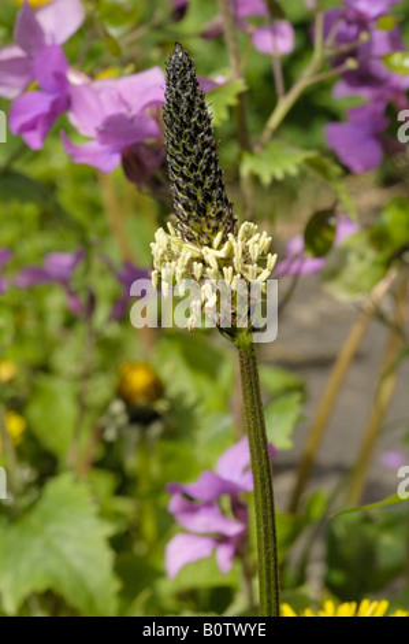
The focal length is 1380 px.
Let me know the length of the dark flower head at pixel (193, 156). (in cm) Leave out the unit.
2.6
Measure the dark flower head at pixel (193, 156) to the plantain flower at pixel (201, 208), straight line. (in cm) Leave out the unit.
0.7
In the real world, how long is the purple flower at pixel (211, 514) in cm? Leave out the unit.
3.0
What's the overall length of the plantain flower at pixel (201, 208) in cm? Leave out the unit.
3.8
For my depth test, please say which of the purple flower at pixel (211, 514) and the plantain flower at pixel (201, 208) is the farther object.
purple flower
